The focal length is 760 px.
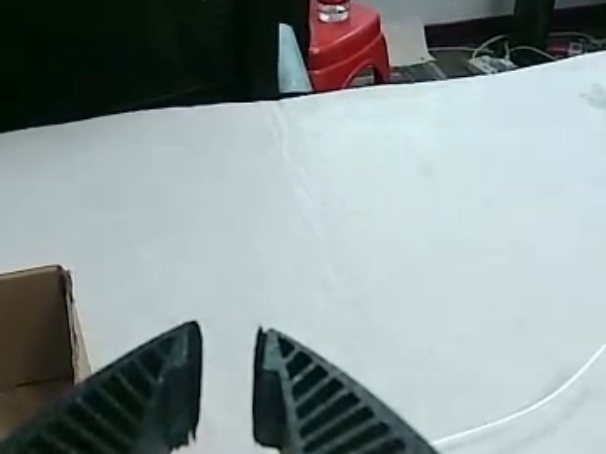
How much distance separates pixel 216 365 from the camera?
0.949 feet

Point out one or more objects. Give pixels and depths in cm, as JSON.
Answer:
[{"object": "cardboard box", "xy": [31, 325], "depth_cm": 26.3}]

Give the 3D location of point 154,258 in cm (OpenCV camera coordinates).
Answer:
(-6.8, 1.4, 34.5)

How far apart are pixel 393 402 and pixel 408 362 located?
21 mm

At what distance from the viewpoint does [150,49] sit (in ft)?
1.959

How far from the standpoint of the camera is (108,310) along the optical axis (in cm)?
31.7

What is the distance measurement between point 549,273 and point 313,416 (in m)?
0.243

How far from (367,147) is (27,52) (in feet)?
0.972

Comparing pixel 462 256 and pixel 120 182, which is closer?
pixel 462 256

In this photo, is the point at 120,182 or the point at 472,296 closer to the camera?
the point at 472,296

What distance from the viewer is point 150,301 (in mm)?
320

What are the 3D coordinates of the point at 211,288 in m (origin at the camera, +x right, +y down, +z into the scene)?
(-0.040, 0.027, 0.326)

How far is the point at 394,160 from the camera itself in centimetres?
40.5

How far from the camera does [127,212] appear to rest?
1.230ft

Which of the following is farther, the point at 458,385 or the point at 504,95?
the point at 504,95

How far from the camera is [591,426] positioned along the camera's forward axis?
0.264 meters

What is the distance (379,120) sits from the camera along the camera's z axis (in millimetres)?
441

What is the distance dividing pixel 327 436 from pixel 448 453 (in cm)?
16.2
